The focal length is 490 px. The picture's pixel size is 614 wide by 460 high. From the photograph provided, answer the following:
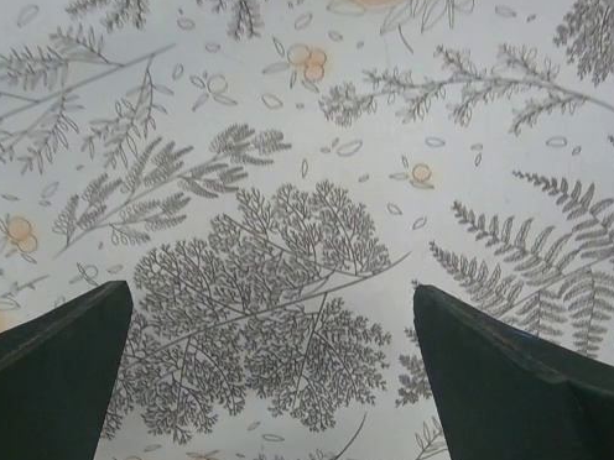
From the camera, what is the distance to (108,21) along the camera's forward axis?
0.203m

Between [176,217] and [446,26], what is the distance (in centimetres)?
14.1

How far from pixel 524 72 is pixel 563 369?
164mm

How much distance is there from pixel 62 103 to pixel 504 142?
190 millimetres

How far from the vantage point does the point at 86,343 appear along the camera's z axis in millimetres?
113

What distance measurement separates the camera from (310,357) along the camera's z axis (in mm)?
209

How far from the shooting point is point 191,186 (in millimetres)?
206

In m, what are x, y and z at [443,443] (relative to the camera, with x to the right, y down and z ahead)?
(0.059, 0.092, 0.212)

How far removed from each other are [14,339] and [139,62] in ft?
0.481

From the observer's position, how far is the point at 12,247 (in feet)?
0.664

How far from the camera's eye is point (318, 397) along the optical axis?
209mm

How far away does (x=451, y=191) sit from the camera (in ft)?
0.692

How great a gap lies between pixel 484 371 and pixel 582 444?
32 mm

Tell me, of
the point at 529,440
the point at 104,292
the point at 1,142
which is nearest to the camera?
the point at 529,440

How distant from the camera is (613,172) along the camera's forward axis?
214 mm

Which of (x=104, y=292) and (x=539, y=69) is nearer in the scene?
(x=104, y=292)

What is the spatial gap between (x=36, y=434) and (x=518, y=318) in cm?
18.8

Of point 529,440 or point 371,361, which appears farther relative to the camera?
point 371,361

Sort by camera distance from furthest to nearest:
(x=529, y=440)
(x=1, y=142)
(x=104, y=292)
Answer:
(x=1, y=142) → (x=104, y=292) → (x=529, y=440)

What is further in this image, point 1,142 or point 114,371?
point 1,142

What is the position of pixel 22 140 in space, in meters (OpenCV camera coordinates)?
(-0.123, -0.039, 0.202)

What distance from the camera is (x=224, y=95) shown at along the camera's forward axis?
20.6 cm

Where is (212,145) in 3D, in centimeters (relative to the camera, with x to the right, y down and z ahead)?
(-4.1, -3.6, 20.6)
